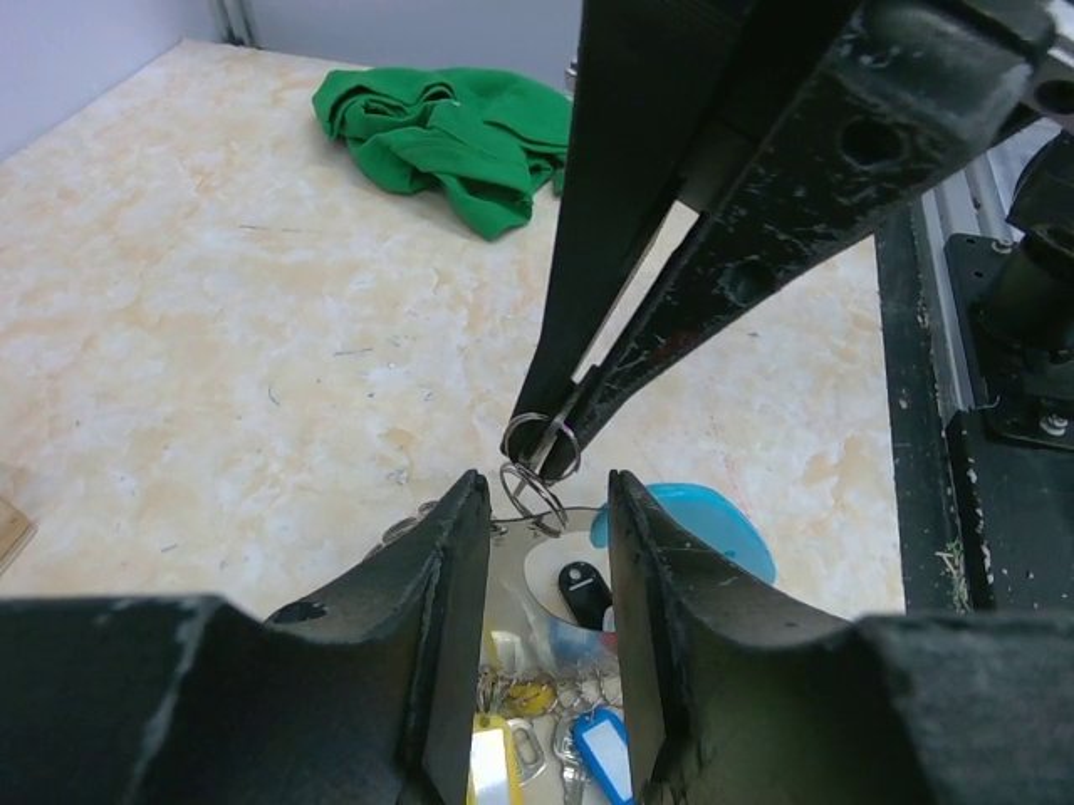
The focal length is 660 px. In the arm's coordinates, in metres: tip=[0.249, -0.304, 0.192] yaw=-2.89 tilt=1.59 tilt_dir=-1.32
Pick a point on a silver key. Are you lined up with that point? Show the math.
Silver key: pixel (564, 750)
Spot straight below the gripper: (560, 716)
Offset right in the image ≈ 0.002 m
Offset up in the image ≈ -0.013 m
Image right, in the arm's axes = (cos(yaw), sin(yaw)) = (cos(-2.89), sin(-2.89)) = (-0.969, -0.249)
Image up, in the arm's axes = (-sin(yaw), cos(yaw)) = (0.249, -0.969)
Move = offset right × image right + offset up × image up = 0.002 × (-0.969, -0.249) + (-0.013) × (0.249, -0.969) = (-0.005, 0.012) m
Target = tip + move = (0.249, -0.304) + (-0.005, 0.012) = (0.244, -0.292) m
Length of the move = √((-0.005)² + 0.012²) = 0.013 m
Lined up (within 0.02 m)? 0.013 < 0.02, so yes
